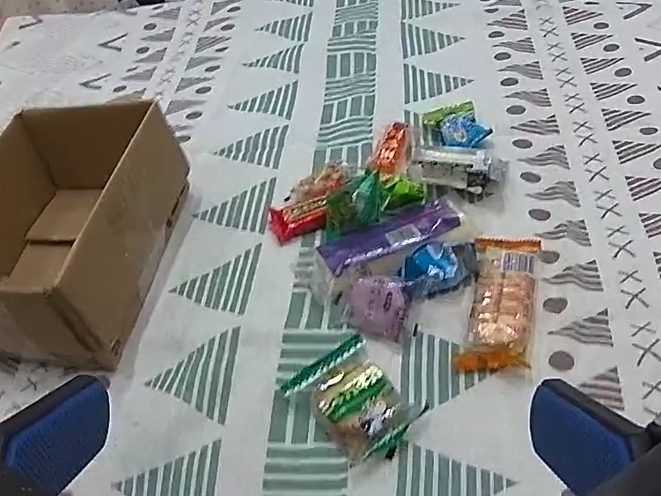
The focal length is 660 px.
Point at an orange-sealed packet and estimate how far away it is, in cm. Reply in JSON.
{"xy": [507, 265], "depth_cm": 43.8}
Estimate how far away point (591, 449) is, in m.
0.10
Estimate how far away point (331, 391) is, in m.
0.40
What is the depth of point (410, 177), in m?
0.53
